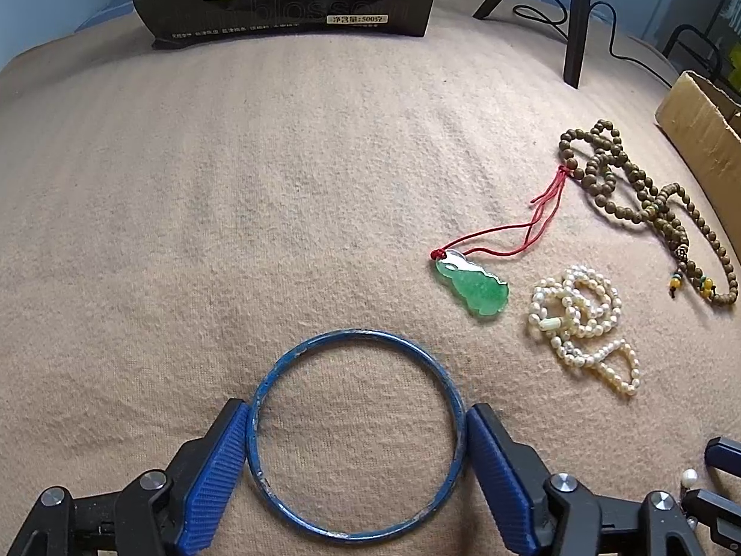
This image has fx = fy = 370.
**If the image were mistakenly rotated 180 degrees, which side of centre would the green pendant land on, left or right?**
left

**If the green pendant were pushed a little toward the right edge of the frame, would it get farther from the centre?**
yes

